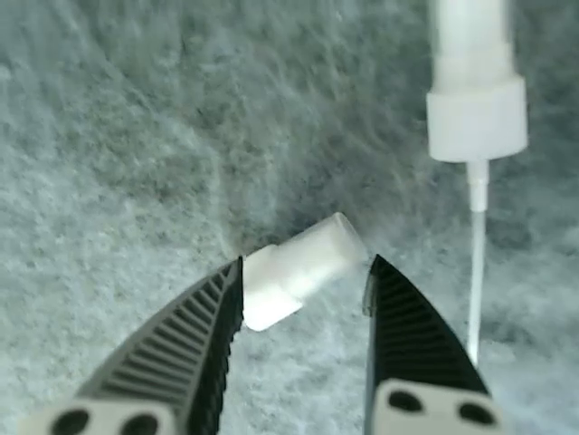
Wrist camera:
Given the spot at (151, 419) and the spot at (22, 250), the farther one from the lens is the spot at (22, 250).
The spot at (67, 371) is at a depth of 6.8 inches.
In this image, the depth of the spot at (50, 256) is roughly 6.0 inches.
